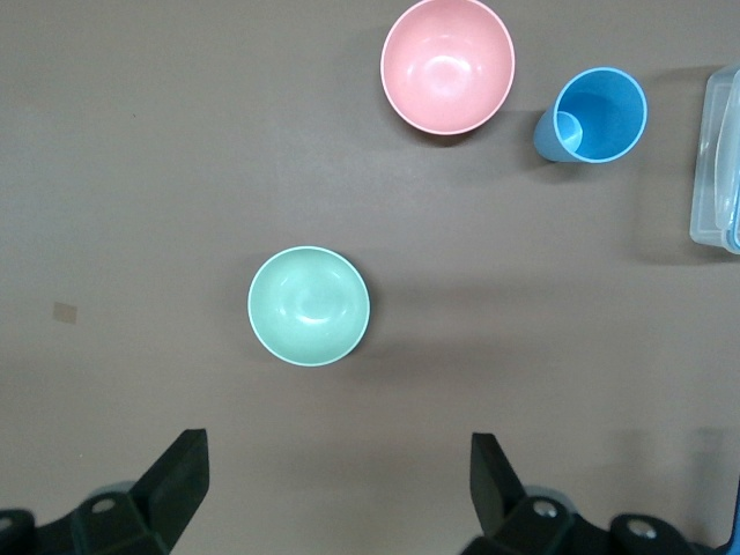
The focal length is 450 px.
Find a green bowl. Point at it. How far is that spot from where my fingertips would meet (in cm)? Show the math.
Where the fingertips would meet: pixel (343, 442), depth ≈ 16.4 cm
Green bowl: pixel (309, 300), depth ≈ 54.2 cm
Forward = object depth - fingertip depth = 54.2 - 16.4 = 37.8 cm
Right of the fingertips ≈ -6.6 cm
Down from the fingertips ≈ -3.5 cm
Straight-line distance = √(forward² + right² + down²) = √(37.8² + (-6.6)² + (-3.5)²) = 38.5 cm
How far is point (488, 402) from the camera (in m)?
0.553
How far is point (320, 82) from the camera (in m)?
0.510
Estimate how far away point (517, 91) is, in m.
0.501
